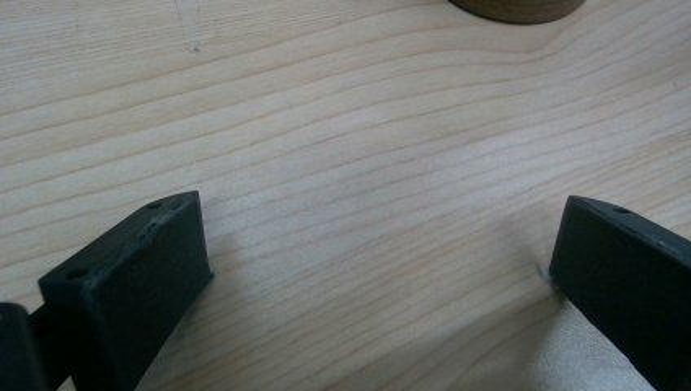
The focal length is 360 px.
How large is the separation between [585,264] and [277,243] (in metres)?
0.075

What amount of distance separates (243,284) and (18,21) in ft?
0.438

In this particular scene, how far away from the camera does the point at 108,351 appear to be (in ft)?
0.177

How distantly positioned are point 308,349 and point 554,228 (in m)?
0.077

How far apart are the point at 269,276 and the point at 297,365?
24mm

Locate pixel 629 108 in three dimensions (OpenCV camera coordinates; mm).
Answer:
(98, -30, 121)

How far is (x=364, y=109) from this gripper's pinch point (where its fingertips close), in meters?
0.037

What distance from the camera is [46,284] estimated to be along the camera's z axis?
1.99 inches

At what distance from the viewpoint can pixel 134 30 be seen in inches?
5.14

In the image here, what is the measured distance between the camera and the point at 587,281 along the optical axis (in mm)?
75

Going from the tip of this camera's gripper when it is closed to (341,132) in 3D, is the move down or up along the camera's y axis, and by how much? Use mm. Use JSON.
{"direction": "up", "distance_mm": 28}

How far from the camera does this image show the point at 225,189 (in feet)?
0.346

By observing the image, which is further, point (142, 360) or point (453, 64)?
point (453, 64)

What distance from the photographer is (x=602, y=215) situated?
0.071 m

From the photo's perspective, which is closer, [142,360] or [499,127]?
[142,360]

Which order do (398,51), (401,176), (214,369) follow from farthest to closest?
(398,51) > (401,176) > (214,369)

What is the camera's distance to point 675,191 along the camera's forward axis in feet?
0.353

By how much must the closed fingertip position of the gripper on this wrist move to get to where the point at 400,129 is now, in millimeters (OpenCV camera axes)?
(8, -29, 2)

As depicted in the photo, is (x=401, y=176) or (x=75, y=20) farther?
(x=75, y=20)

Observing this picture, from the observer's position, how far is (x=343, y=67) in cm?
12.6

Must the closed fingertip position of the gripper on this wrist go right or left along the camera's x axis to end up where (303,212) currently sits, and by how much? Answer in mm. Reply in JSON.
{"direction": "left", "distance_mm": 22}

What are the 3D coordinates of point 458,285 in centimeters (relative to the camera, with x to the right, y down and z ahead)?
(3.0, 2.4, 9.5)

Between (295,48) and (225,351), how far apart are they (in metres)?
0.103

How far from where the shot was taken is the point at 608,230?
69 mm

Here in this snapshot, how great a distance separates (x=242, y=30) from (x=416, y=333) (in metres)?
0.121

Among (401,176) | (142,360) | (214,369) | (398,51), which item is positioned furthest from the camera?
(398,51)

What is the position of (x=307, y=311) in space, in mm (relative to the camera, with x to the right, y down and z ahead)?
(-10, 30, 92)
